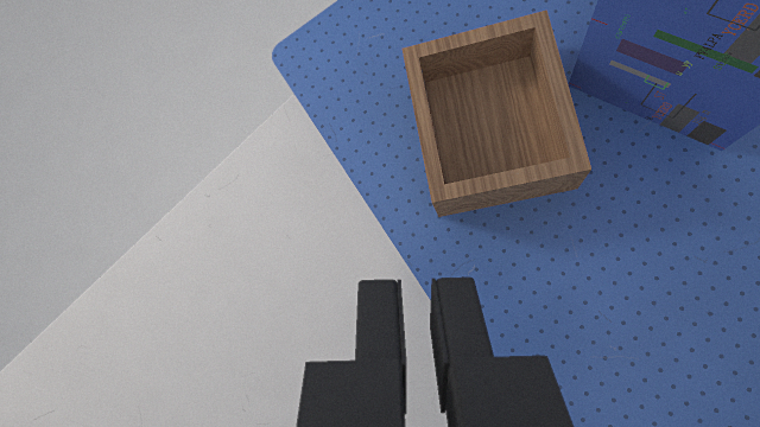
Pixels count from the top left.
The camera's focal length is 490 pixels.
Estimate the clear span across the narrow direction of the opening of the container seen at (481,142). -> 58 mm
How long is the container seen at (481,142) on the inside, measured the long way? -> 69 mm
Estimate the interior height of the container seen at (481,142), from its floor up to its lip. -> 28 mm
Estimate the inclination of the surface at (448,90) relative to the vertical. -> 90°
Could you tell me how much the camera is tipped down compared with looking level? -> 73°
